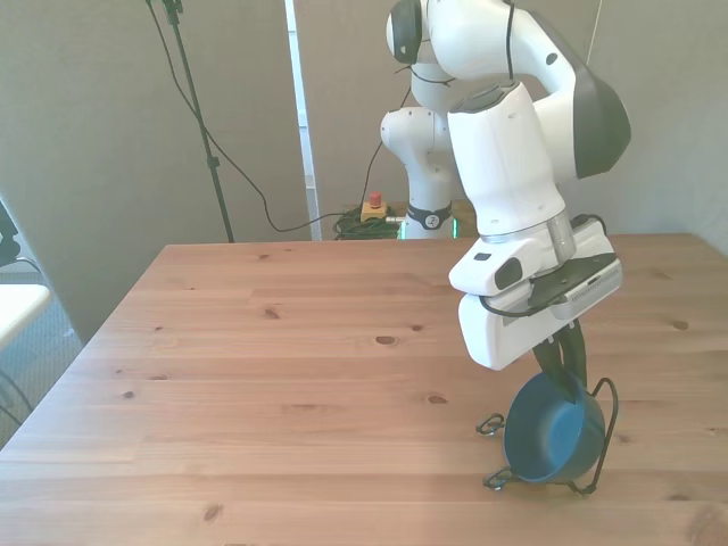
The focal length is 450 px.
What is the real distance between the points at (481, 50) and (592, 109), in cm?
20.4
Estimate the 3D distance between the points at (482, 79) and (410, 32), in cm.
18.4
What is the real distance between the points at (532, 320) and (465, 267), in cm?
8.8
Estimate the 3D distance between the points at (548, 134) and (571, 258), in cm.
13.1
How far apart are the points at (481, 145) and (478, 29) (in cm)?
26.4
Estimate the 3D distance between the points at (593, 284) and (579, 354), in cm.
7.9
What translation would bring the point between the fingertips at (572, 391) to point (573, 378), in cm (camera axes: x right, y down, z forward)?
-0.1, -1.7, -0.5
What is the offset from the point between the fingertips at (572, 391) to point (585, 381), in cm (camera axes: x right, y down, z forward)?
1.0, -1.4, -0.9
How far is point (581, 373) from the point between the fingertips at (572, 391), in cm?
2.7
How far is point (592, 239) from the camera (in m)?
0.479
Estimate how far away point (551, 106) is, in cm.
47.1
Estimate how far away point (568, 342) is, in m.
0.490
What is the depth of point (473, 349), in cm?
45.7
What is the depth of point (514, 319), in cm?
44.8
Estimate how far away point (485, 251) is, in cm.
45.1
